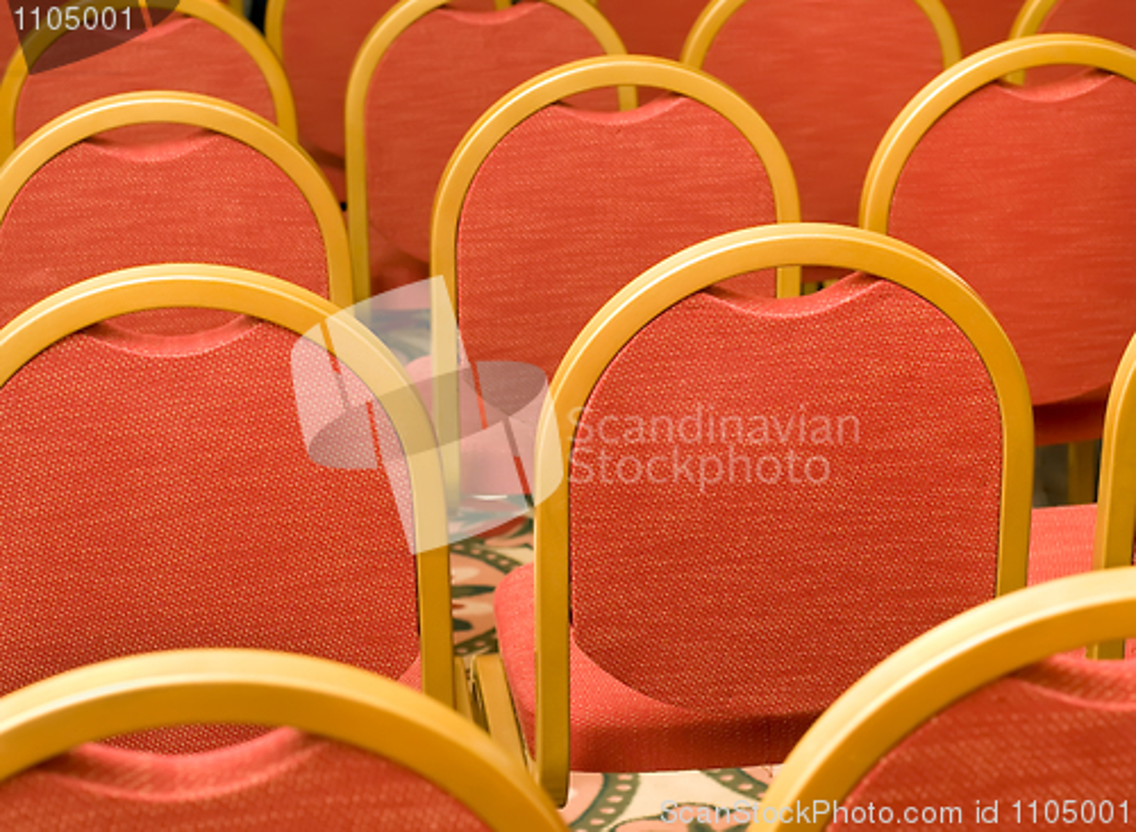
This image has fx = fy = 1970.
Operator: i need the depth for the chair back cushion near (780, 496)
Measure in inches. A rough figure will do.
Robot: 68 inches
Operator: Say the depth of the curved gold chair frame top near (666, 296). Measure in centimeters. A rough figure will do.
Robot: 166 centimeters
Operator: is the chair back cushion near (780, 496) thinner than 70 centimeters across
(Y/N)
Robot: Y
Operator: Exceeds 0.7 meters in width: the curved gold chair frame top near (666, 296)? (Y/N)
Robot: N
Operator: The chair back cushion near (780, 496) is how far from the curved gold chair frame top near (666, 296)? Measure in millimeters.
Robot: 212 millimeters
